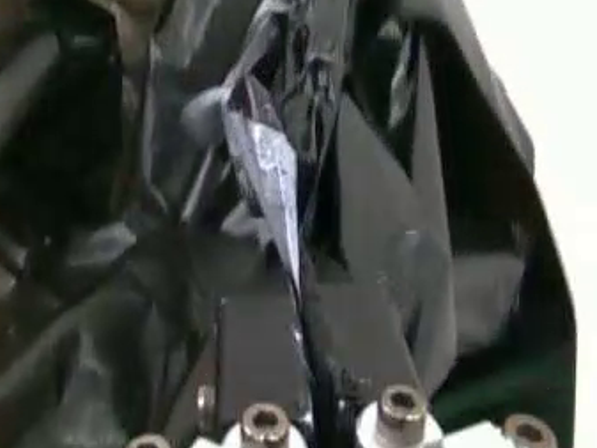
### Let me know whether the spot at pixel x=587, y=181 is farther from the camera than 0.17 m. (Y/N)
Y

### i need the depth for the spot at pixel x=567, y=34
(in m) No need to be exact. Use a full sentence.
The spot at pixel x=567, y=34 has a depth from the camera of 0.38 m.

### Distance, the spot at pixel x=567, y=34 to the spot at pixel x=590, y=170 (m)? No need to be exact. Use a full sentence.
Taking depth into account, the spot at pixel x=567, y=34 and the spot at pixel x=590, y=170 are 0.07 m apart.

### What distance separates the spot at pixel x=590, y=170 from the camera (m)? No need to be exact. Use a full sentence.
In this image, the depth of the spot at pixel x=590, y=170 is roughly 0.41 m.

### How far away from the viewer does the spot at pixel x=558, y=15 sit (m)? No need to be exact. Use a full sentence.
The spot at pixel x=558, y=15 appears at a camera distance of 0.37 m.

